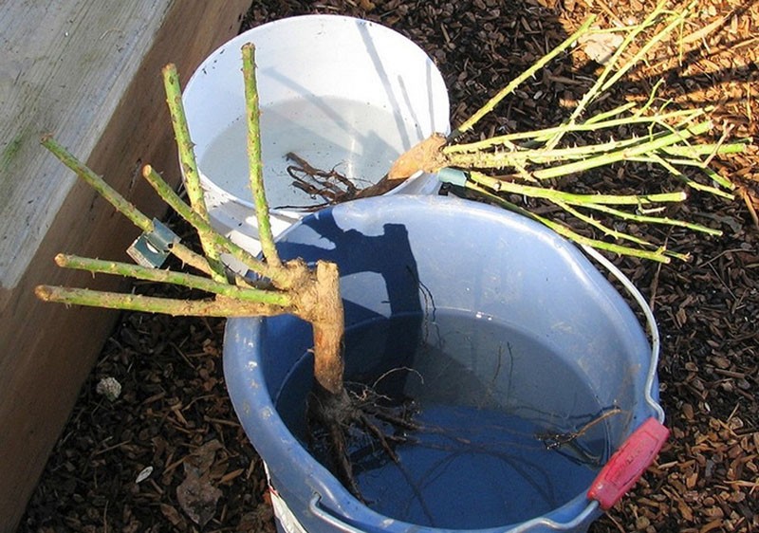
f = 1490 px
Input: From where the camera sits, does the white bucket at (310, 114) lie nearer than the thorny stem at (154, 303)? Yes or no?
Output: no
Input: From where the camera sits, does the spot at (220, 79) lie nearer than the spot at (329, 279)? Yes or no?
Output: no
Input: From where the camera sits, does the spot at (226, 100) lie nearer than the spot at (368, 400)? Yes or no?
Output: no
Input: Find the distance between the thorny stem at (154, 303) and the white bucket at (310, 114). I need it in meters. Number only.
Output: 0.57
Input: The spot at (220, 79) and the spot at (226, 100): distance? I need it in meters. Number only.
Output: 0.04
